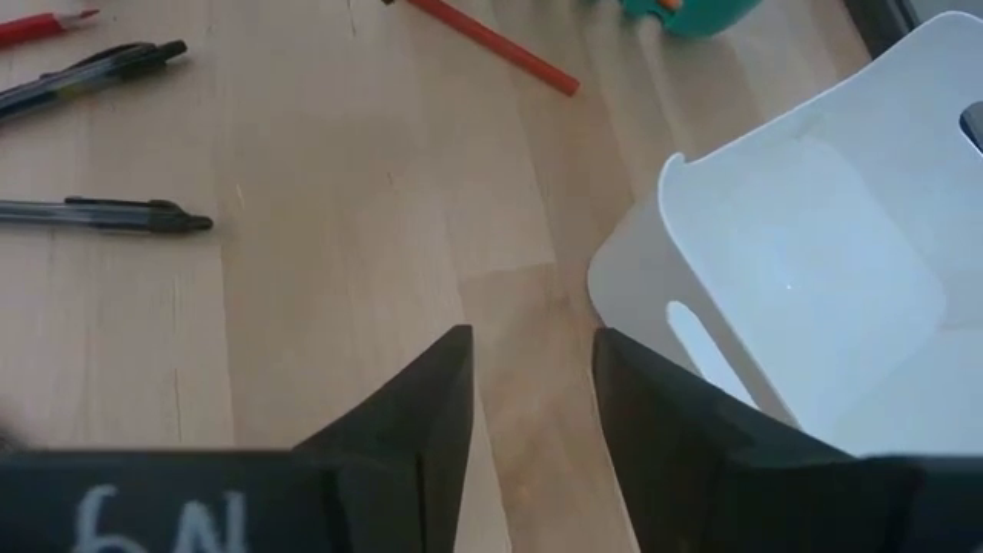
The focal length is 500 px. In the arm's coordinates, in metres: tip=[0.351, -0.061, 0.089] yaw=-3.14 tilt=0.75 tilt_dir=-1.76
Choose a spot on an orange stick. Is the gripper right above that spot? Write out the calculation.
Orange stick: pixel (476, 28)
Spot straight below the gripper: (472, 411)
Error right in the image ≈ -0.004 m
Error up in the image ≈ 0.190 m
Image right, in the arm's axes = (cos(yaw), sin(yaw)) = (cos(-3.14), sin(-3.14)) = (-1.000, -0.002)
Image up, in the arm's axes = (-sin(yaw), cos(yaw)) = (0.002, -1.000)
Move = error right × image right + error up × image up = -0.004 × (-1.000, -0.002) + 0.190 × (0.002, -1.000) = (0.004, -0.190) m
New position = tip + move = (0.351, -0.061) + (0.004, -0.190) = (0.355, -0.251) m
Distance to move = √(0.004² + (-0.190)²) = 0.190 m
Lined up (within 0.02 m)? 0.190 ≥ 0.02, so no
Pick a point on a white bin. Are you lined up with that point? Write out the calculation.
White bin: pixel (804, 235)
Spot straight below the gripper: (472, 411)
Error right in the image ≈ 0.171 m
Error up in the image ≈ 0.092 m
Image right, in the arm's axes = (cos(yaw), sin(yaw)) = (cos(-3.14), sin(-3.14)) = (-1.000, -0.002)
Image up, in the arm's axes = (-sin(yaw), cos(yaw)) = (0.002, -1.000)
Move = error right × image right + error up × image up = 0.171 × (-1.000, -0.002) + 0.092 × (0.002, -1.000) = (-0.171, -0.092) m
New position = tip + move = (0.351, -0.061) + (-0.171, -0.092) = (0.180, -0.153) m
Distance to move = √((-0.171)² + (-0.092)²) = 0.194 m
Lined up (within 0.02 m)? 0.194 ≥ 0.02, so no
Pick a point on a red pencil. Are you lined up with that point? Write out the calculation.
Red pencil: pixel (42, 25)
Spot straight below the gripper: (472, 411)
Error right in the image ≈ -0.190 m
Error up in the image ≈ 0.153 m
Image right, in the arm's axes = (cos(yaw), sin(yaw)) = (cos(-3.14), sin(-3.14)) = (-1.000, -0.002)
Image up, in the arm's axes = (-sin(yaw), cos(yaw)) = (0.002, -1.000)
Move = error right × image right + error up × image up = -0.190 × (-1.000, -0.002) + 0.153 × (0.002, -1.000) = (0.190, -0.153) m
New position = tip + move = (0.351, -0.061) + (0.190, -0.153) = (0.541, -0.214) m
Distance to move = √(0.190² + (-0.153)²) = 0.244 m
Lined up (within 0.02 m)? 0.244 ≥ 0.02, so no
